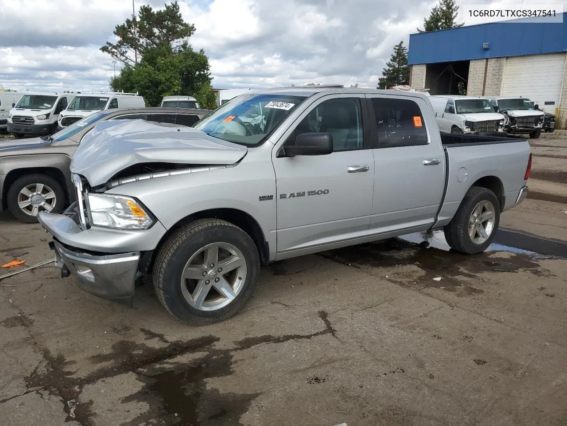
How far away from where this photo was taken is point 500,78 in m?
31.4

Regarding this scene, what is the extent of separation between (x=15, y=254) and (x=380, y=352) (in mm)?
4417

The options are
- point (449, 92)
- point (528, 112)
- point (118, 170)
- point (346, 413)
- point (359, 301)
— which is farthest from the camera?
point (449, 92)

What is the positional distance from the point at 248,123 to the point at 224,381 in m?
2.32

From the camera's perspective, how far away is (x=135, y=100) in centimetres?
1978

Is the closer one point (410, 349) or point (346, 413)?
point (346, 413)

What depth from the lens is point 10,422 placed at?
269cm

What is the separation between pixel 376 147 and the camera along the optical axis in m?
4.63

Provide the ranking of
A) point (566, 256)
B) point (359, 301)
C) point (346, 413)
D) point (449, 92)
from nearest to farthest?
point (346, 413) → point (359, 301) → point (566, 256) → point (449, 92)

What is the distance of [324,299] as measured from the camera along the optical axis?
14.5ft

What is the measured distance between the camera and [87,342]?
360cm

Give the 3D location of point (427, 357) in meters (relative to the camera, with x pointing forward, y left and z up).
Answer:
(3.44, -1.03, -1.04)

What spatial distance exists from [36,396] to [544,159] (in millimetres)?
16308

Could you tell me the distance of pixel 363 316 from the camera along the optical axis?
409 cm

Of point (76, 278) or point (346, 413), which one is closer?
point (346, 413)

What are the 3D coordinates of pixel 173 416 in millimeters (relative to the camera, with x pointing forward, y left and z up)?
(2771, 634, -1172)

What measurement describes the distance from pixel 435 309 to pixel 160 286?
94.0 inches

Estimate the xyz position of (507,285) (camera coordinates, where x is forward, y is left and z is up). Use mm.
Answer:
(4895, -2286, -735)

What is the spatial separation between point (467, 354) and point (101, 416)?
2.50 m

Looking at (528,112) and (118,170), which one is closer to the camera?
(118,170)

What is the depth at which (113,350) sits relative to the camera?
11.5 feet

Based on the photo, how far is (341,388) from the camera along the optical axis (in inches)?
120

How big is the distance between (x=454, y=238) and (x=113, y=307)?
12.6 ft
